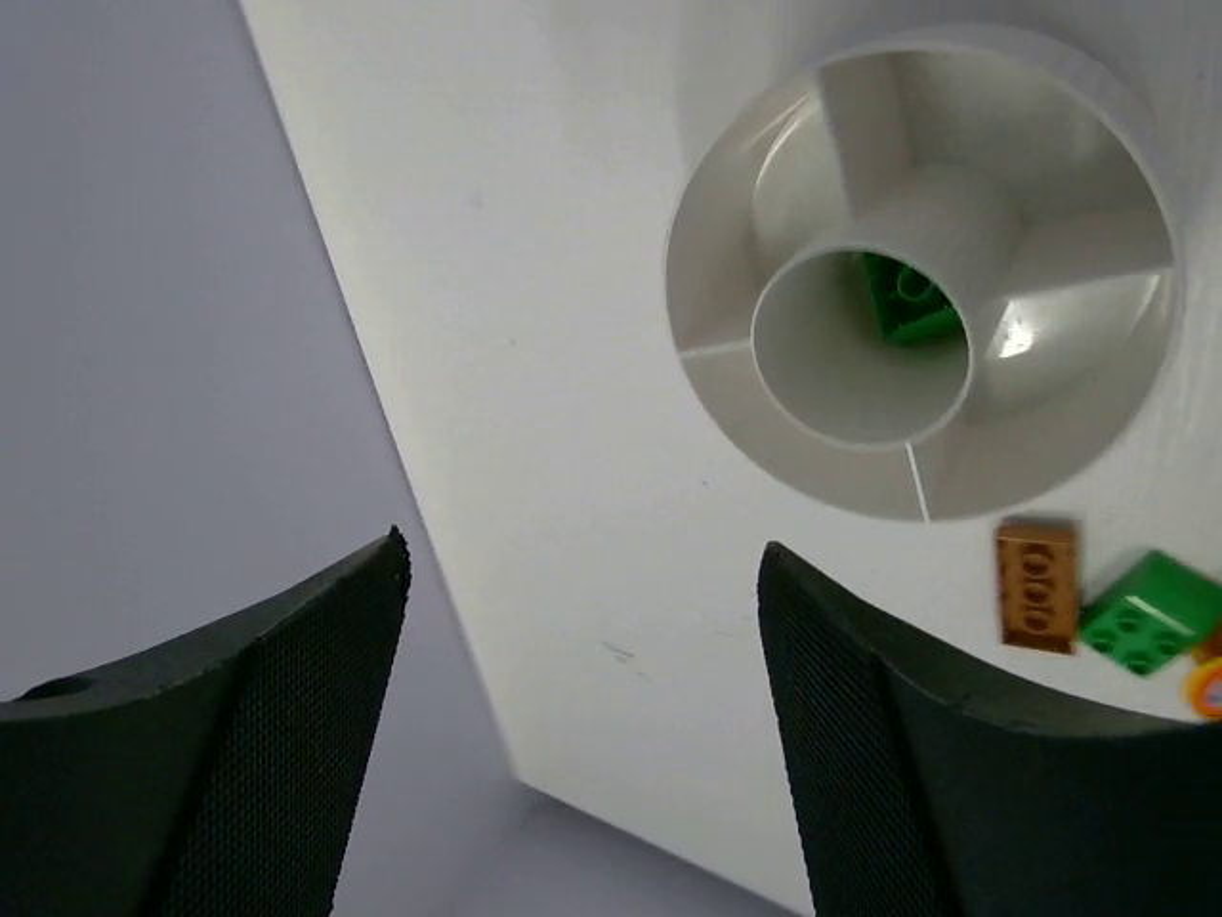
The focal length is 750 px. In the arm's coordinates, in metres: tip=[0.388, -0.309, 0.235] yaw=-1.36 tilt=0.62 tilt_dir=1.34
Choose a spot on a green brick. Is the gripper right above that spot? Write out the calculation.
Green brick: at (907, 302)
Where the gripper would land: (829, 304)
Offset right in the image ≈ 0.022 m
Offset up in the image ≈ 0.003 m
Image right, in the arm's axes = (cos(yaw), sin(yaw)) = (cos(-1.36), sin(-1.36)) = (0.209, -0.978)
Image up, in the arm's axes = (-sin(yaw), cos(yaw)) = (0.978, 0.209)
Move = offset right × image right + offset up × image up = 0.022 × (0.209, -0.978) + 0.003 × (0.978, 0.209) = (0.008, -0.021) m
Goal = tip + move = (0.388, -0.309) + (0.008, -0.021) = (0.396, -0.330) m
Length of the move = √(0.008² + (-0.021)²) = 0.022 m
Lined up (within 0.02 m)? 0.022 ≥ 0.02, so no
